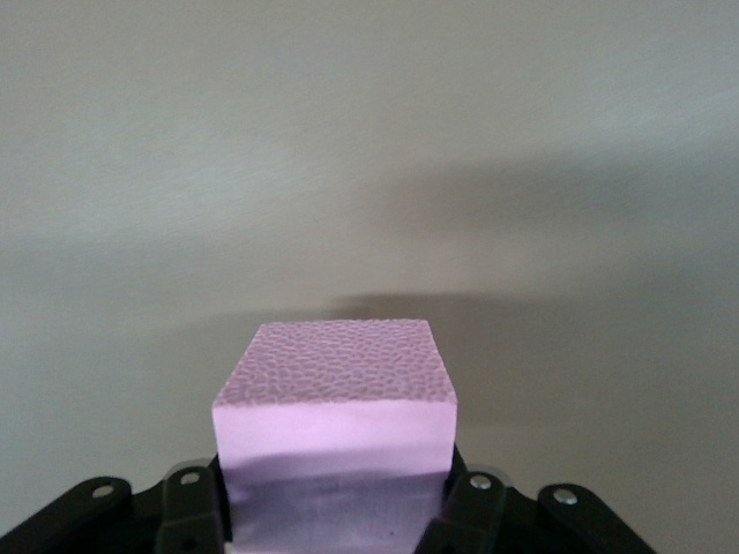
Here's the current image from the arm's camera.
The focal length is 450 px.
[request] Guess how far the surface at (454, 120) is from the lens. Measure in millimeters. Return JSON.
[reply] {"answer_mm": 197}
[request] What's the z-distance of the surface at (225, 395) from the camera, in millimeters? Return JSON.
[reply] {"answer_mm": 113}
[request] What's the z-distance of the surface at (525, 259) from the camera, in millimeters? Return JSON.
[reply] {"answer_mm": 208}
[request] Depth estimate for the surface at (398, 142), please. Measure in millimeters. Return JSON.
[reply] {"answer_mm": 201}
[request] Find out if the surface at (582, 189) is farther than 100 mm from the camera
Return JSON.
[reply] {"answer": true}
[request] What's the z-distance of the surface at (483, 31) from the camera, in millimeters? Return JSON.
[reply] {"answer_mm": 189}
